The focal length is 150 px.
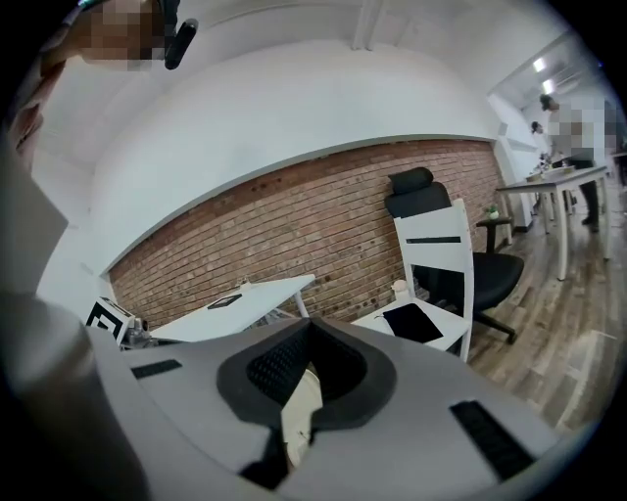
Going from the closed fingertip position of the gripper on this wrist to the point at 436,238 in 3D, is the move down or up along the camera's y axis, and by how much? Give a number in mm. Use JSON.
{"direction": "up", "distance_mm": 87}

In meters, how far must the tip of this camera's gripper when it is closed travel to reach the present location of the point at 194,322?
0.652

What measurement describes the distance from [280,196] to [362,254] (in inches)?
27.25

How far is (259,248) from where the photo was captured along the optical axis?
0.954m

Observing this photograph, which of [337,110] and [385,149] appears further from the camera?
[385,149]

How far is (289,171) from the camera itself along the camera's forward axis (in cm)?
95.3

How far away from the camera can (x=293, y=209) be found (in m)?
0.962

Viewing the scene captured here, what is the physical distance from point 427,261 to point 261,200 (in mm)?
1017

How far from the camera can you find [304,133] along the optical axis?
0.815 m

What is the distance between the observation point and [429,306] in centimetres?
52.6

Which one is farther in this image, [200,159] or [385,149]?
[385,149]

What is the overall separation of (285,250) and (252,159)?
630 mm

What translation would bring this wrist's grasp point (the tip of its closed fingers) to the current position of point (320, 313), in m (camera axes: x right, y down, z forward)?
(0.045, 0.419, 0.876)

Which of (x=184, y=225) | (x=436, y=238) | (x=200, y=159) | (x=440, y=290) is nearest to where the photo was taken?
(x=436, y=238)

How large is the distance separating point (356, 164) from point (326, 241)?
0.602m

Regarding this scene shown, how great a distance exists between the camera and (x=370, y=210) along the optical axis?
984mm

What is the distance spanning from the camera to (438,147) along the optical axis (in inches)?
39.28

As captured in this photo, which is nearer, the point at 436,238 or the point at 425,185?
the point at 436,238

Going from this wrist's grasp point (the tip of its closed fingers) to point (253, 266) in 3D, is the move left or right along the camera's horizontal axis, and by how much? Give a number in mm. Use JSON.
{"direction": "left", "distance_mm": 416}

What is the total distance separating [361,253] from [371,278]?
19.2cm

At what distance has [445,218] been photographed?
40.1 centimetres

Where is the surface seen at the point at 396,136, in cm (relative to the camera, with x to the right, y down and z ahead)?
(59.8, -81.7, 85.8)

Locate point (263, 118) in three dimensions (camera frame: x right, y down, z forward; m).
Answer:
(-0.361, -0.883, 0.794)

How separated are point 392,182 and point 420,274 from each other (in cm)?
61.4

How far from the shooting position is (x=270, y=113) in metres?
0.794

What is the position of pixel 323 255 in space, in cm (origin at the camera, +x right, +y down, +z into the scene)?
(5.6, 6.1, 97.6)

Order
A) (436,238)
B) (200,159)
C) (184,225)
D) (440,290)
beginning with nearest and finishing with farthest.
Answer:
1. (436,238)
2. (440,290)
3. (200,159)
4. (184,225)
